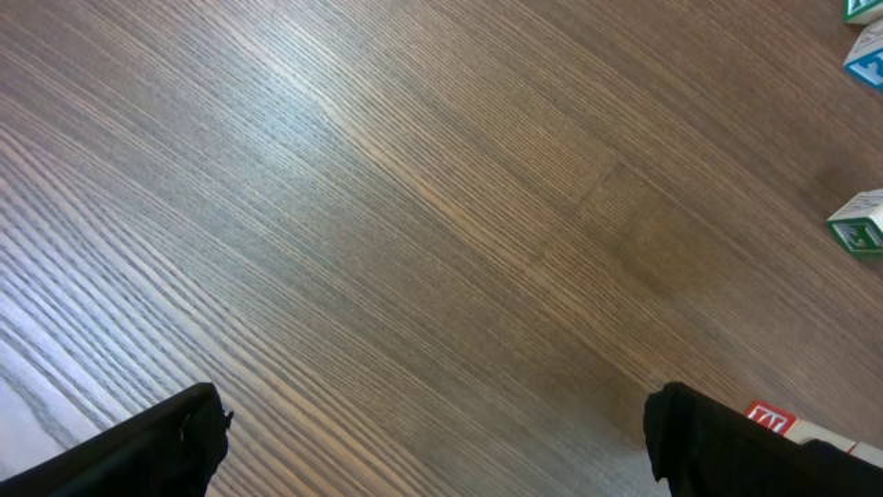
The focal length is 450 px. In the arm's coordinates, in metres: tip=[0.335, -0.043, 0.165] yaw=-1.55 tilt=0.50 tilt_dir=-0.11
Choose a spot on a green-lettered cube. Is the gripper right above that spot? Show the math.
Green-lettered cube: pixel (857, 221)
Spot straight below the gripper: (421, 316)
Offset right in the picture ≈ 0.265 m
Offset up in the picture ≈ 0.060 m
Picture right, in the arm's axes = (cos(yaw), sin(yaw)) = (cos(-1.55), sin(-1.55)) = (0.021, -1.000)
Picture up, in the arm's axes = (-sin(yaw), cos(yaw)) = (1.000, 0.021)
Move = offset right * picture right + offset up * picture up = 0.265 * (0.021, -1.000) + 0.060 * (1.000, 0.021) = (0.066, -0.264) m
Target = tip + move = (0.335, -0.043) + (0.066, -0.264) = (0.401, -0.307) m
Distance to move = sqrt(0.066^2 + (-0.264)^2) = 0.272 m
Lined up (within 0.02 m)? 0.272 >= 0.02, so no
